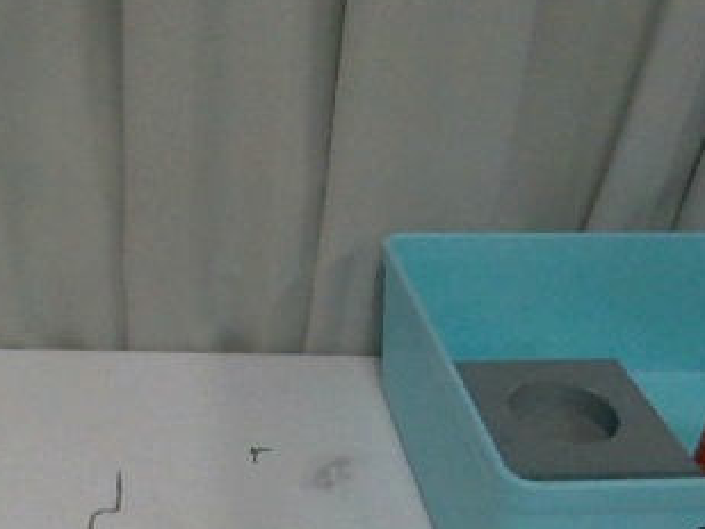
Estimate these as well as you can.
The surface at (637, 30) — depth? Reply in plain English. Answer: The z-distance from the camera to the surface at (637, 30) is 547 mm.
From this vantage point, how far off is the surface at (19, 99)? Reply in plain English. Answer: The camera is separated from the surface at (19, 99) by 498 mm.
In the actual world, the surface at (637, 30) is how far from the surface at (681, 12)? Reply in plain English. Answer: The direct distance between the surface at (637, 30) and the surface at (681, 12) works out to 23 mm.
